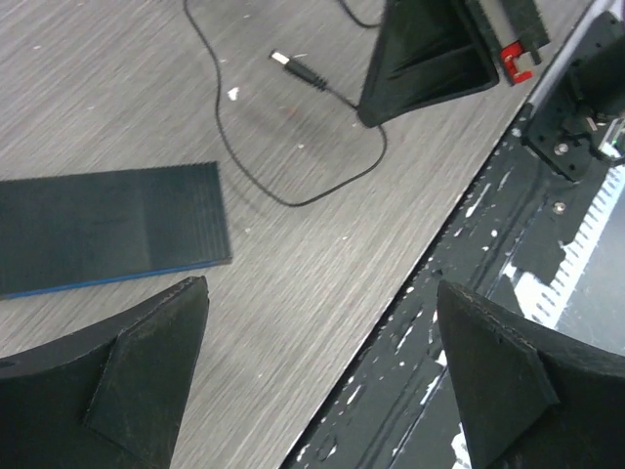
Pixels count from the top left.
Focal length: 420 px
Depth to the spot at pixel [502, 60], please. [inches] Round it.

7 inches

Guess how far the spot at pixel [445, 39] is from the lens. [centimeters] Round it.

20 centimeters

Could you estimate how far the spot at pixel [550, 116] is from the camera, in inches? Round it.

15 inches

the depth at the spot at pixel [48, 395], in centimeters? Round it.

7 centimeters

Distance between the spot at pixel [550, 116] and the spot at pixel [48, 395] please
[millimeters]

436 millimeters

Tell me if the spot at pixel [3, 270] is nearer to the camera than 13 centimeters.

no

